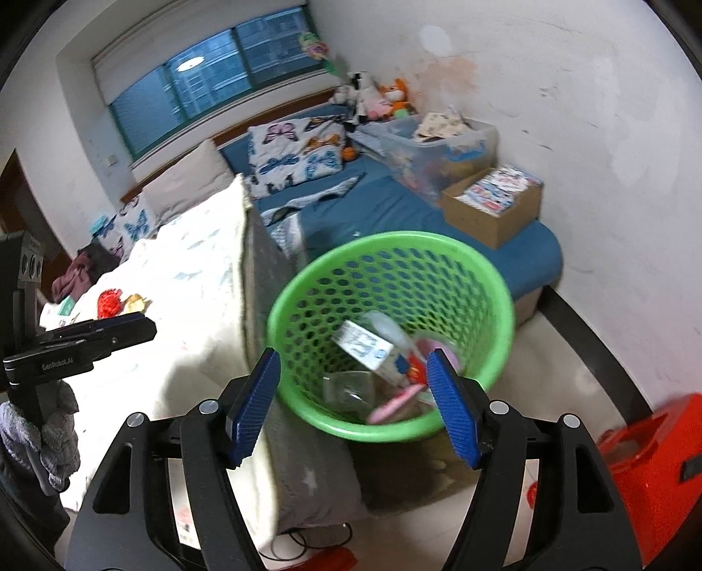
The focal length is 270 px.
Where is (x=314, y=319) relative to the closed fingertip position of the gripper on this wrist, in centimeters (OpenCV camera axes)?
(-5.6, 1.5, 25.4)

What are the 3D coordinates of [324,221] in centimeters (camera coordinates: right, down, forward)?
(-10.8, -23.3, 99.9)

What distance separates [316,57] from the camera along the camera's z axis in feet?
4.38

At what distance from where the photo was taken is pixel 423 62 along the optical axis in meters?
0.84

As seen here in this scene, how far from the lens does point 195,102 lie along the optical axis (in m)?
1.74

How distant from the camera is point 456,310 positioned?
369 mm

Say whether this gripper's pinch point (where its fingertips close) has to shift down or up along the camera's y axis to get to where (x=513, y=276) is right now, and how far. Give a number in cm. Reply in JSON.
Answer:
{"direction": "up", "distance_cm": 5.6}

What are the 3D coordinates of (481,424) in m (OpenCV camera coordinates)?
(0.039, 0.043, 0.068)

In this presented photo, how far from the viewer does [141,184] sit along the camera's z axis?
153.2cm

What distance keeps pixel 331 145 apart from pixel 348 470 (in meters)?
1.54

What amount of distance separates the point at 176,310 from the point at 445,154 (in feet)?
2.59

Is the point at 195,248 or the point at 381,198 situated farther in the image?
the point at 381,198

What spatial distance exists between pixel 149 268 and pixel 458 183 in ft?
2.89

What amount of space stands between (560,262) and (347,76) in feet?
6.34

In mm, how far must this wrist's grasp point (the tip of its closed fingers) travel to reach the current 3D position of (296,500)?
152

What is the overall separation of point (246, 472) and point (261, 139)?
165.7 centimetres

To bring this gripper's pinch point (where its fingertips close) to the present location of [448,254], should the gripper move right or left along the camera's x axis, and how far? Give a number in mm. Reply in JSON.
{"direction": "right", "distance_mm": 121}

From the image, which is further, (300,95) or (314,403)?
(300,95)

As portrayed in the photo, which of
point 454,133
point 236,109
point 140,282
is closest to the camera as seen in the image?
point 140,282

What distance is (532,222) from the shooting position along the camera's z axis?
2.286 ft

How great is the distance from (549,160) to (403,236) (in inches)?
23.93

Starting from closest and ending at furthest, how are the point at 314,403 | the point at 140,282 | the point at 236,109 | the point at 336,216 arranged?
the point at 314,403
the point at 140,282
the point at 336,216
the point at 236,109

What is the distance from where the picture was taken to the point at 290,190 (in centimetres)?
138.7

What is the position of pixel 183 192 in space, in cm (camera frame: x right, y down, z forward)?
(-104.8, -56.4, 136.3)

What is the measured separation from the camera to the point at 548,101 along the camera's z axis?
1.478 feet

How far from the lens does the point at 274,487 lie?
0.15 metres
